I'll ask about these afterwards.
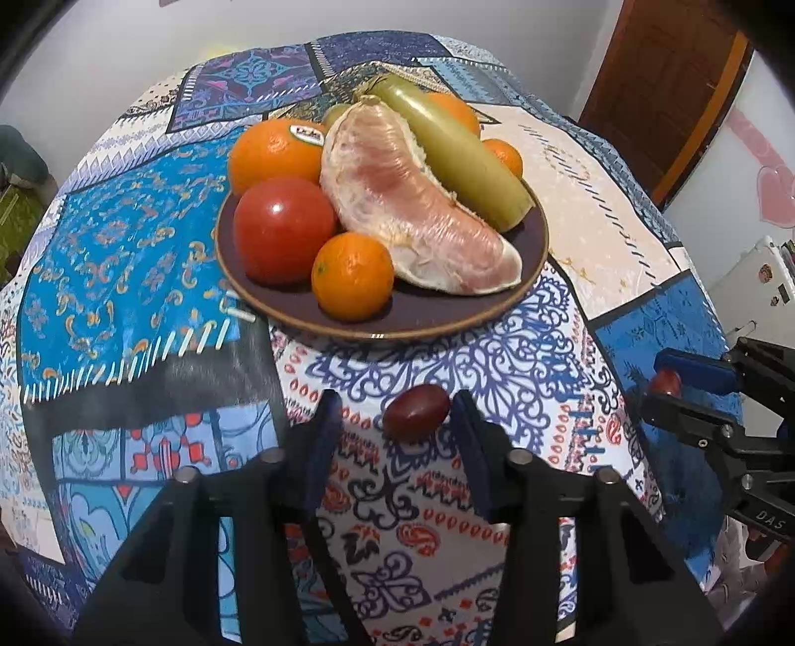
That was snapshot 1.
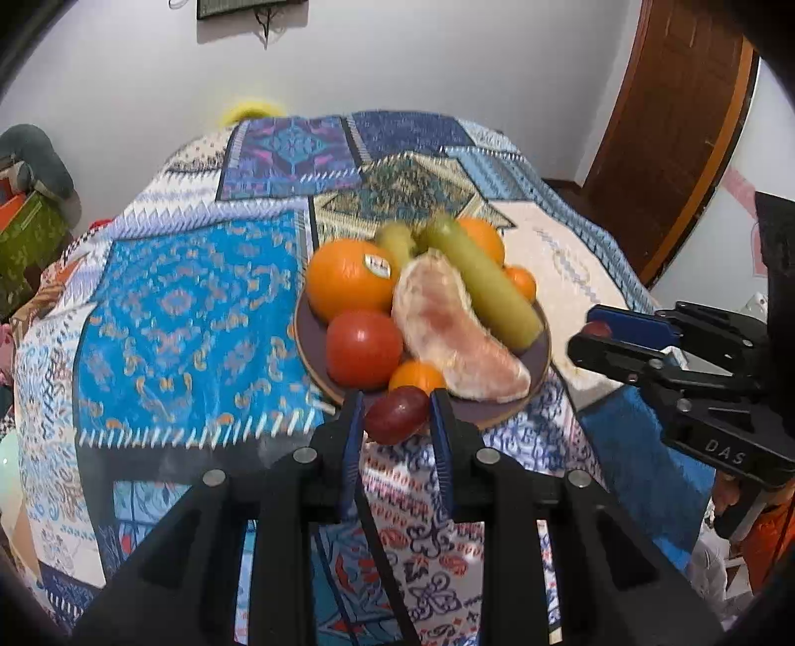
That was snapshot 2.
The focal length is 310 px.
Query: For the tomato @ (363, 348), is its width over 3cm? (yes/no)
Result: Yes.
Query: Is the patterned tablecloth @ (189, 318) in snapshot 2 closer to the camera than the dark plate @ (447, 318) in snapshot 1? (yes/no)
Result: No.
